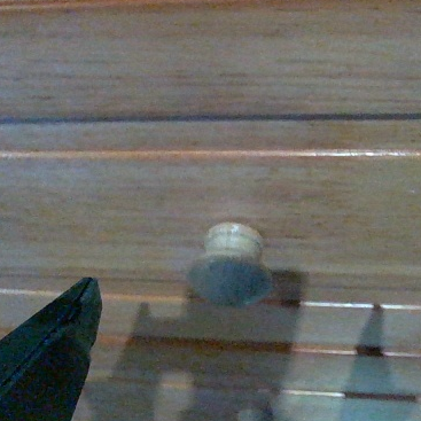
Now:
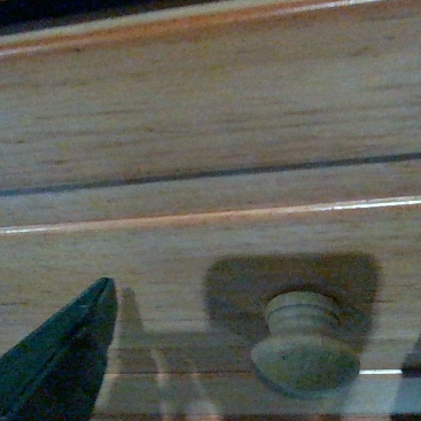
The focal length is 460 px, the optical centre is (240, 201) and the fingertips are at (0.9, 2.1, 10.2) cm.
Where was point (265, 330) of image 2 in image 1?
[202, 251]
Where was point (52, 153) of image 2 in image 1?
[41, 90]
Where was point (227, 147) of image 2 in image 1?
[178, 97]
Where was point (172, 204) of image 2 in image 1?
[133, 141]
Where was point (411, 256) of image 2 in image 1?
[318, 199]
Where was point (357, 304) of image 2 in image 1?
[277, 237]
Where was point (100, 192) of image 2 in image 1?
[77, 126]
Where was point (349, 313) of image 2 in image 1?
[270, 245]
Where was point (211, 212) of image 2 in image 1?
[164, 150]
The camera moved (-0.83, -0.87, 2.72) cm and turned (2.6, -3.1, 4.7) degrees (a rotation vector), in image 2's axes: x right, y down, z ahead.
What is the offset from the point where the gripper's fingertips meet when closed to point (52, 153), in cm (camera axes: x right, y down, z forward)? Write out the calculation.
Same point in image 1: (41, 90)
Lens distortion: small
Corrected for the turn = (41, 90) rotated by (-2.6, 3.1, -4.7) degrees = (64, 129)
Parallax in y = 129 − 153 = -24 px
Pixels from centre = 129 − 201 = -72 px
Depth = (focal length × move down − pixels from centre × move ahead) ÷ parallax = (460 × (-0.87) − (-72) × 2.72) ÷ (-24) = (-400.2 − (-195.84)) ÷ (-24) = -204.36 ÷ (-24) = 8.5 cm
Right of the camera = (x − centre x) × depth ÷ focal length = (52 − 240) × 8.5 ÷ 460 = -3.5 cm
Down from the camera = (y − centre y) × depth ÷ focal length = (153 − 201) × 8.5 ÷ 460 = -0.9 cm
From the fingertips = (right, down, depth) − fingertips = (-3.5, -0.9, 8.5) − (0.9, 2.1, 10.2) = (-4.4, -3.0, -1.7) cm
If I closed now, would that point be between the fingertips? no
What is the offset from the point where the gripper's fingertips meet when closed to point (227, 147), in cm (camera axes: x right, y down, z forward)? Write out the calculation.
Same point in image 1: (178, 97)
Lens distortion: small
Corrected for the turn = (178, 97) rotated by (-2.6, 3.1, -4.7) degrees = (196, 124)
Parallax in x = 196 − 227 = -31 px
Pixels from centre = 196 − 240 = -44 px
Depth = (focal length × move right − pixels from centre × move ahead) ÷ parallax = (460 × (-0.83) − (-44) × 2.72) ÷ (-31) = (-381.8 − (-119.68)) ÷ (-31) = -262.12 ÷ (-31) = 8.5 cm
Right of the camera = (x − centre x) × depth ÷ focal length = (227 − 240) × 8.5 ÷ 460 = -0.2 cm
Down from the camera = (y − centre y) × depth ÷ focal length = (147 − 201) × 8.5 ÷ 460 = -1.0 cm
From the fingertips = (right, down, depth) − fingertips = (-0.2, -1.0, 8.5) − (0.9, 2.1, 10.2) = (-1.1, -3.1, -1.7) cm
If I closed now, would that point be between the fingertips? no
